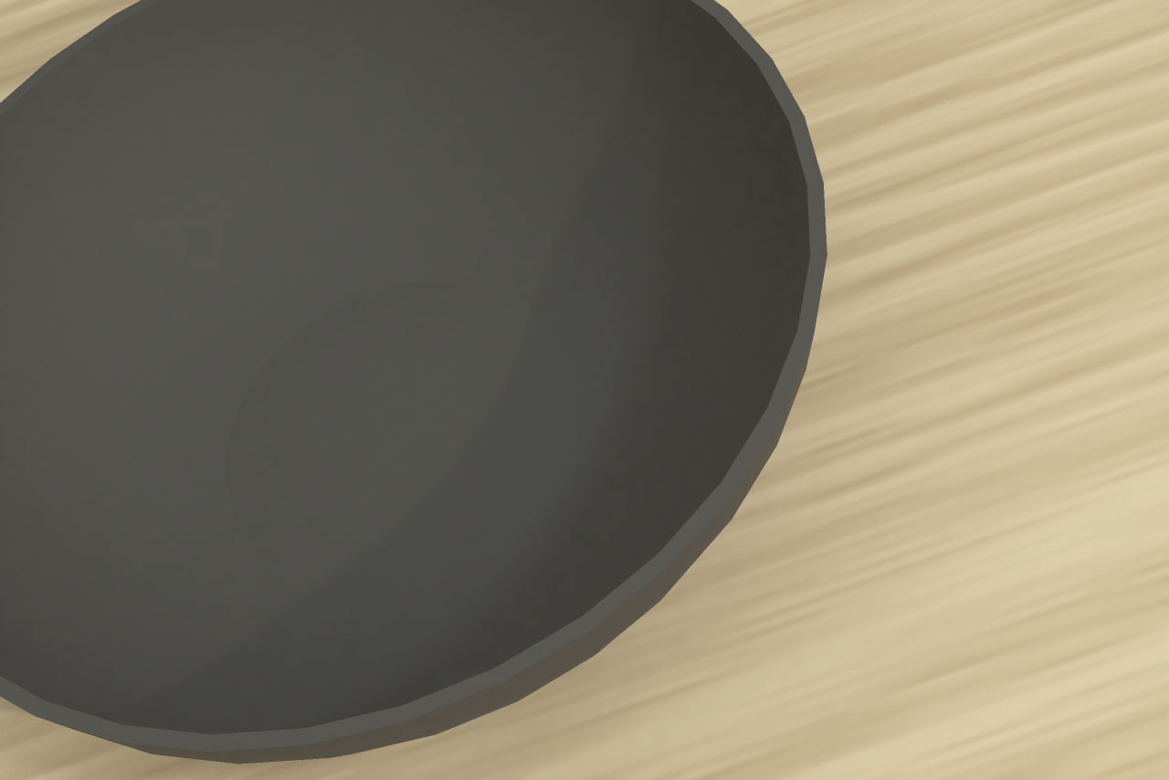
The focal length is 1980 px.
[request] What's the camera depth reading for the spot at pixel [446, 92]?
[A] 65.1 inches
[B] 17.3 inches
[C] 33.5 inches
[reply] [B] 17.3 inches
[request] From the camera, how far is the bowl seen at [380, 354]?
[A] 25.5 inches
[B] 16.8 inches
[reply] [B] 16.8 inches
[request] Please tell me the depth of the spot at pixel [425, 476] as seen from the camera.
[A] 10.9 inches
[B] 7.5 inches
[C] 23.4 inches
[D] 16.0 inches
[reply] [D] 16.0 inches
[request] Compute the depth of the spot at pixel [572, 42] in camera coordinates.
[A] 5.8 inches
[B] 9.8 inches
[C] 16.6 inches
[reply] [C] 16.6 inches
